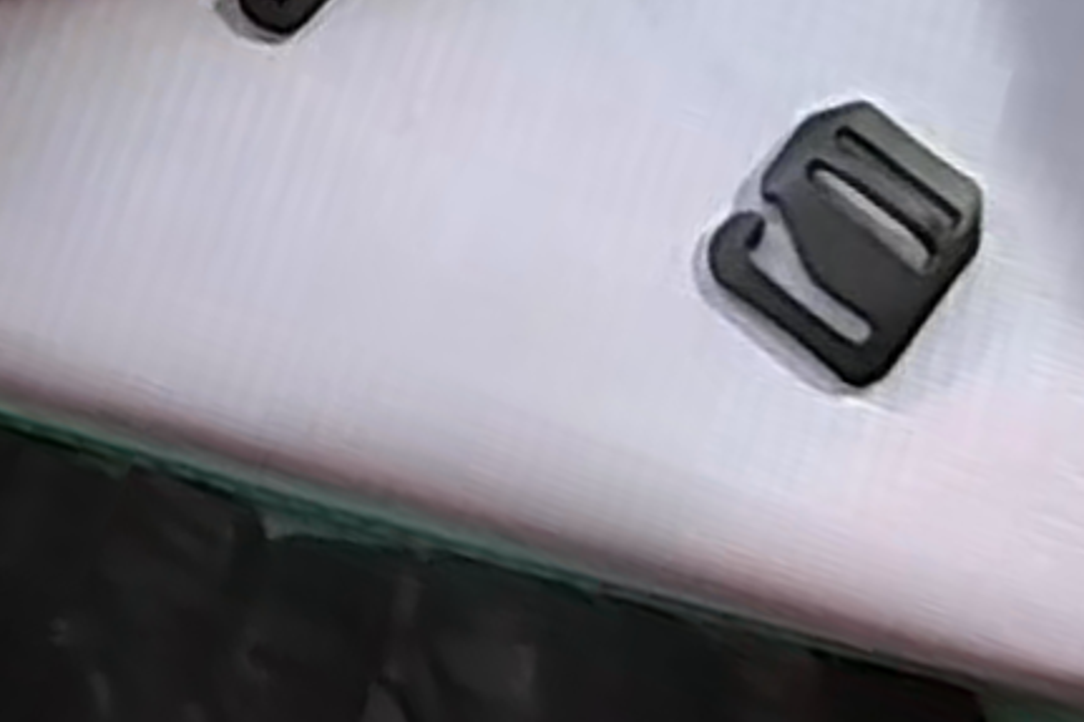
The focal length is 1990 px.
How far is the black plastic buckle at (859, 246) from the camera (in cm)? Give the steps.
Opposite edges: (923, 142), (775, 341)
True span ≈ 3.6 cm
Span in the image = √((923 − 775)² + (341 − 142)²) = 248 px
Depth = focal length × true span ÷ span in the image = 1990 × 3.6 ÷ 248 = 28.9 cm
